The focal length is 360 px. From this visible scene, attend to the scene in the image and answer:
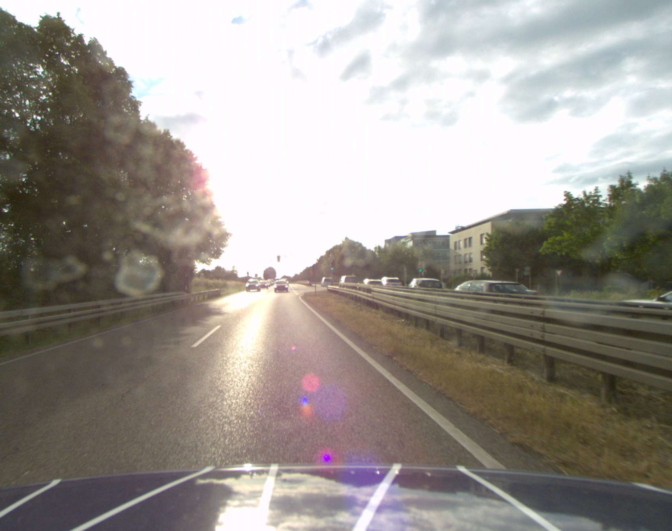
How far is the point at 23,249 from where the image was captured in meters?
12.1

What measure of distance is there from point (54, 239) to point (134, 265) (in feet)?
32.5

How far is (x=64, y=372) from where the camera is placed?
607 cm

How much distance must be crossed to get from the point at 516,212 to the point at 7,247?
82750 mm

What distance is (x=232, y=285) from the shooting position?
223 ft

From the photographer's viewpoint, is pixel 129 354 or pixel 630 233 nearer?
pixel 129 354

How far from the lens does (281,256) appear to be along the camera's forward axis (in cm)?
7582

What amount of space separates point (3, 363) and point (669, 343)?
10.9 m

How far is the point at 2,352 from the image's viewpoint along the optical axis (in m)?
7.88

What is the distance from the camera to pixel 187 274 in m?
27.5

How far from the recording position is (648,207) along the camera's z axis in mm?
28396

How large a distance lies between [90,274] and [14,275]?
208 inches

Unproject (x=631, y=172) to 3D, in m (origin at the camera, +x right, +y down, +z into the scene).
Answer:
(25.06, -8.02, 37.28)

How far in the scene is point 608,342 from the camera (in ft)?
14.9

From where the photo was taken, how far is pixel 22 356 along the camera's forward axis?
7.47 meters

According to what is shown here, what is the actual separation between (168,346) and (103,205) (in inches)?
325

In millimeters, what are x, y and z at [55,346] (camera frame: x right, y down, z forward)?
(-7806, 2227, 8780)

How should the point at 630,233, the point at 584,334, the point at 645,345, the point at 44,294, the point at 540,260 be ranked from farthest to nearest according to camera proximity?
the point at 540,260 → the point at 630,233 → the point at 44,294 → the point at 584,334 → the point at 645,345

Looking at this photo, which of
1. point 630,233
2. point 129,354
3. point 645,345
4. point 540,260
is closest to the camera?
point 645,345

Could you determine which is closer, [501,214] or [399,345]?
[399,345]

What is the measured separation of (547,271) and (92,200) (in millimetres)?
81464

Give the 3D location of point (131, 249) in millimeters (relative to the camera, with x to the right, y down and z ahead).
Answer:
(-13820, -1067, 22303)

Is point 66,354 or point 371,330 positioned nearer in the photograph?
point 66,354
